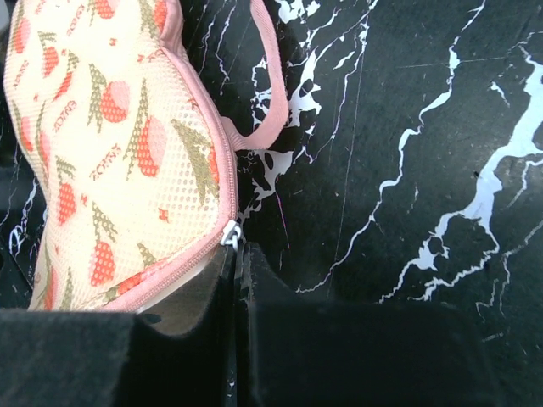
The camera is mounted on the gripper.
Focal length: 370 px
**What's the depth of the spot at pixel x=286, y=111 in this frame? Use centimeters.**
Its depth is about 19.8 cm.

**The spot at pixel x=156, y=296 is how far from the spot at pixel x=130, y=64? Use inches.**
Close to 4.9 in.

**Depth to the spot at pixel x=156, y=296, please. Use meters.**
Maybe 0.140 m.

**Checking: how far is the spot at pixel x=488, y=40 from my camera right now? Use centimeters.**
Looks like 14.9 cm.

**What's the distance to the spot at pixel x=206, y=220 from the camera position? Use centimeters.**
Its depth is about 14.3 cm.

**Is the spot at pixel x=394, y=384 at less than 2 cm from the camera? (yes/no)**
no

